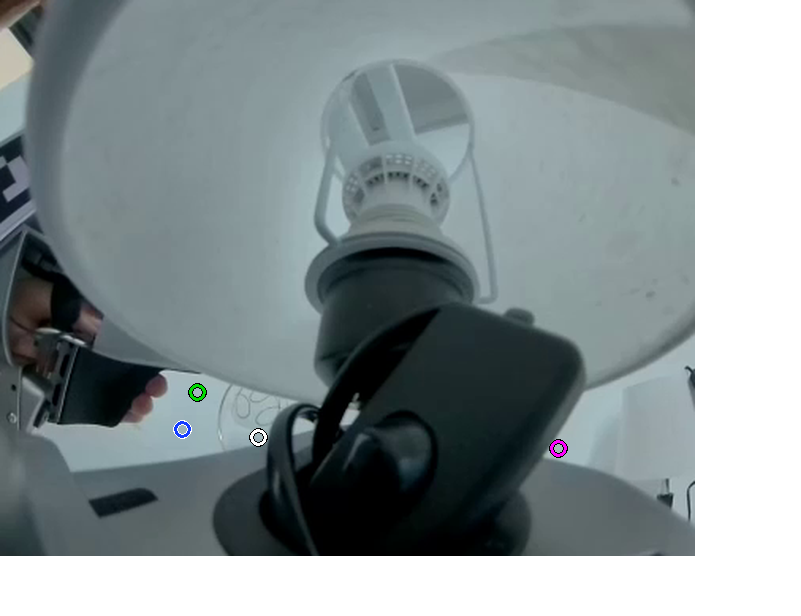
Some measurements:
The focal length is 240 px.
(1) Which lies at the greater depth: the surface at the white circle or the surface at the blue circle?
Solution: The surface at the white circle.
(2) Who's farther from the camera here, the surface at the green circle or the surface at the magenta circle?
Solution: The surface at the green circle.
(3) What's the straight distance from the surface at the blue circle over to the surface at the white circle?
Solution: Roughly 0.261 m.
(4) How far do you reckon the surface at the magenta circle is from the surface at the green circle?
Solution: Roughly 0.933 m.
